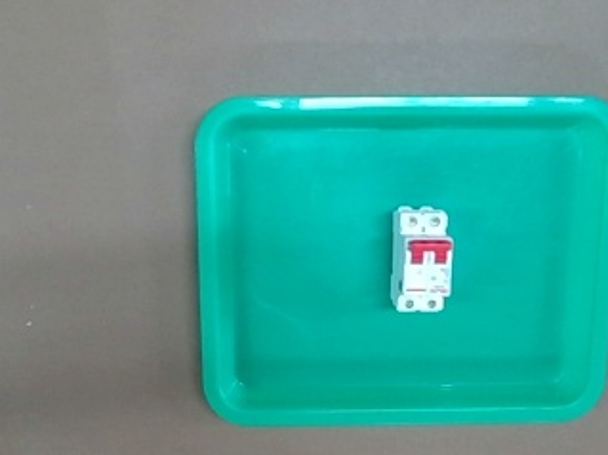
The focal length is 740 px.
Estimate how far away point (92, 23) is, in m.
0.563
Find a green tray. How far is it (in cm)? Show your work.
Position in the image: (305, 176)
Opposite edges: (411, 98), (411, 421)
Size in pixels = 421 − 98 = 323 px
Actual size ≈ 26.1 cm
Depth = focal length × actual size / size in pixels = 740 × 26.1 / 323 = 59.8 cm
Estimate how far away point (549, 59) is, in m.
0.572
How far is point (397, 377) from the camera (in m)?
0.633
